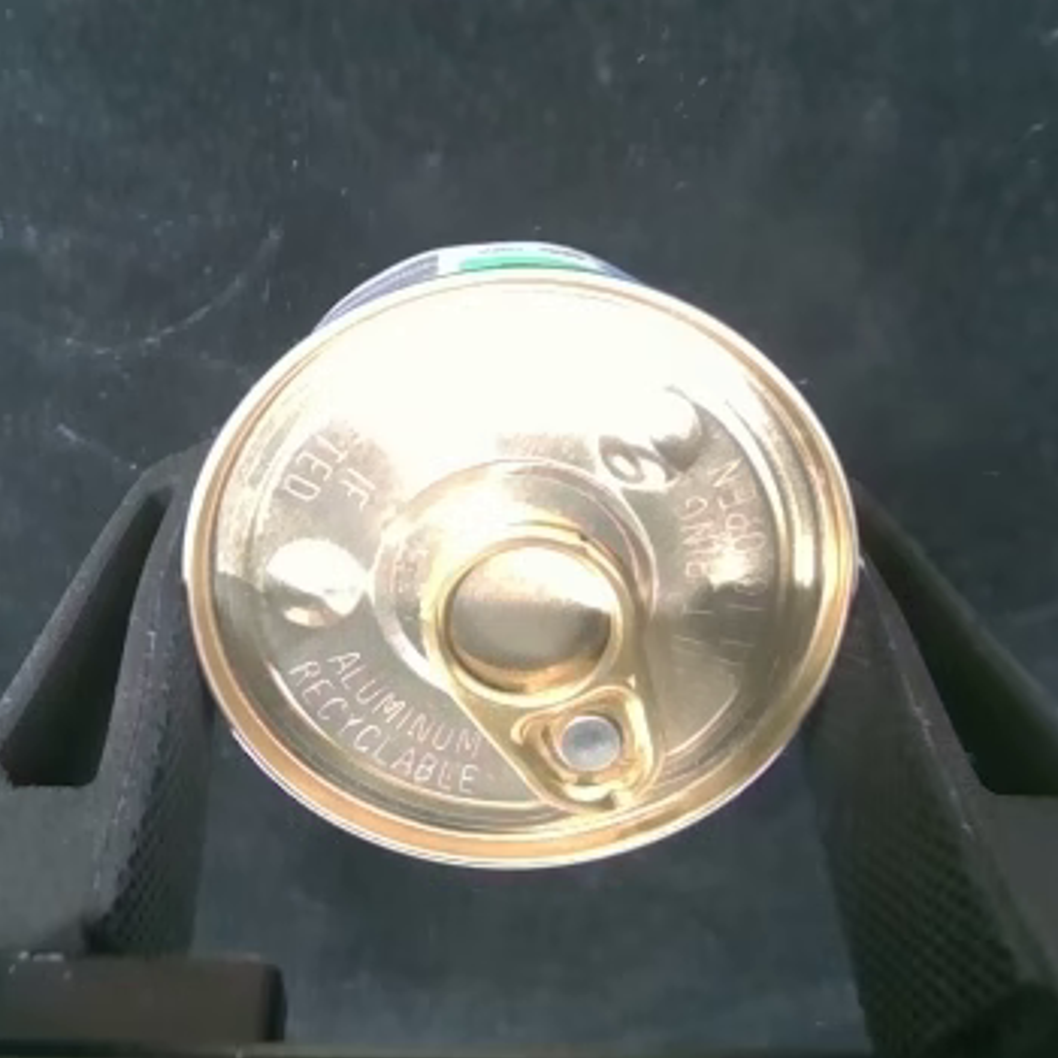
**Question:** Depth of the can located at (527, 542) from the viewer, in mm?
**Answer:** 92 millimeters

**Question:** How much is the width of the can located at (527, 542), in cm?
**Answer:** 6.2 centimeters

